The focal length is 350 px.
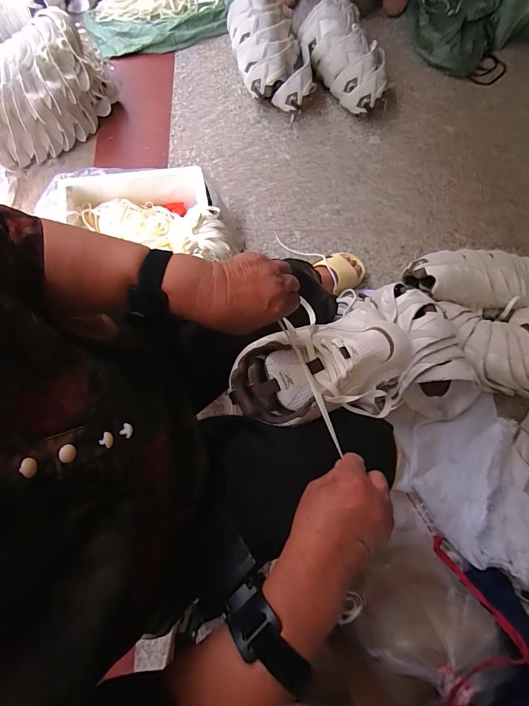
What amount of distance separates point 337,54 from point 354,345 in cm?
97.8

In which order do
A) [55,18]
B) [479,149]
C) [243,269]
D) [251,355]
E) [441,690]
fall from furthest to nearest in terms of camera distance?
[479,149] > [55,18] > [441,690] > [251,355] > [243,269]

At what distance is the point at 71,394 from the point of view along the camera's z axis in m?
0.221

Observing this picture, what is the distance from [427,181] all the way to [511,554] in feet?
3.063

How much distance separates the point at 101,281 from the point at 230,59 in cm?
116.9

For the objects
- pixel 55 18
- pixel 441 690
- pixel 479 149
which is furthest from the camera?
pixel 479 149

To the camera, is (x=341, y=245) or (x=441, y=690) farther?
(x=341, y=245)

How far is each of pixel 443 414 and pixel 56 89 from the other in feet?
4.188

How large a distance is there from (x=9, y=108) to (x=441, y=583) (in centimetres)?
140.3

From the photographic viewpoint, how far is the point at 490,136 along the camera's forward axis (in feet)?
3.598

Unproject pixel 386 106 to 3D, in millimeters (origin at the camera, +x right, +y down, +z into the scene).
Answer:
(366, -775, 1058)

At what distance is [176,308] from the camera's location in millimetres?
310

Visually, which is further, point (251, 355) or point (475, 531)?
point (475, 531)

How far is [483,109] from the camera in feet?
3.670

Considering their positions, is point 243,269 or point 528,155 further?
point 528,155

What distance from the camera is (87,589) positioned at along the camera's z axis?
7.99 inches

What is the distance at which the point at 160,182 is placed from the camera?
2.540 feet

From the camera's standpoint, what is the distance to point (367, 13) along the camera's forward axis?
1139 millimetres

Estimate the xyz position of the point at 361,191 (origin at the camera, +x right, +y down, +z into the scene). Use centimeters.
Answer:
(26.9, -48.1, 101.4)

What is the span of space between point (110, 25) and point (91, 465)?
4.869 feet

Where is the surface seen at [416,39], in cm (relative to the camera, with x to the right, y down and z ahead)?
(49.3, -105.5, 112.6)

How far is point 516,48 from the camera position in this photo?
3.782 feet

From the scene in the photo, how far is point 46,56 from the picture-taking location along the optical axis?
0.738m
